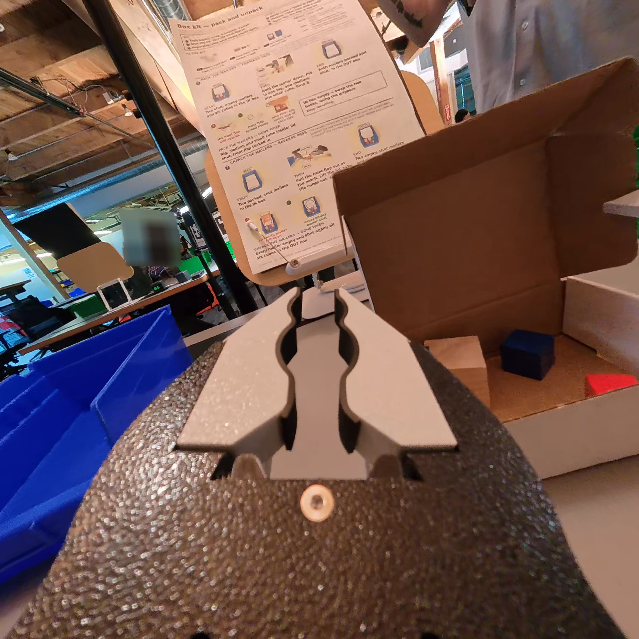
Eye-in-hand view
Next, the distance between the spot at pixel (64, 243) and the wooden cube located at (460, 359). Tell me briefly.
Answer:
Around 204.5 centimeters, point to point.
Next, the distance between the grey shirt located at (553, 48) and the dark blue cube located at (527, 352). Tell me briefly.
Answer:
Around 75.3 centimeters, point to point.
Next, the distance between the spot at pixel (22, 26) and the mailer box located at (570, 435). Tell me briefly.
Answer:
Around 522.7 centimeters, point to point.
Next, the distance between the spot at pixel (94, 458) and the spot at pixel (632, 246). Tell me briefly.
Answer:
Around 50.9 centimeters, point to point.
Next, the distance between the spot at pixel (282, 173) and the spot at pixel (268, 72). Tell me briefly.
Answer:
Around 16.4 centimeters, point to point.
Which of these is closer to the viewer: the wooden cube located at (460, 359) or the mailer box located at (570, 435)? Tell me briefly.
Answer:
The mailer box, by the look of it.
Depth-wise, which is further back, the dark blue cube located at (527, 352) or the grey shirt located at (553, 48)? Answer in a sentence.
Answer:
The grey shirt is the farther one.
